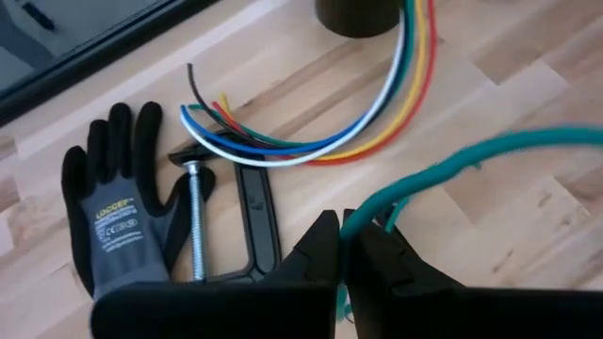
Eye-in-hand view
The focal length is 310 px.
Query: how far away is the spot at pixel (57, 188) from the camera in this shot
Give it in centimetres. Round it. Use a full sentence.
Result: The camera is separated from the spot at pixel (57, 188) by 31 centimeters.
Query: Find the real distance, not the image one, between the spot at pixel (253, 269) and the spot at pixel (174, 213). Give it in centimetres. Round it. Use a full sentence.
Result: Taking depth into account, the spot at pixel (253, 269) and the spot at pixel (174, 213) are 9 centimeters apart.
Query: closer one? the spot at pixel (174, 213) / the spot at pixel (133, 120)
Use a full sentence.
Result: Between the spot at pixel (174, 213) and the spot at pixel (133, 120), the one that comes first in depth is the spot at pixel (174, 213).
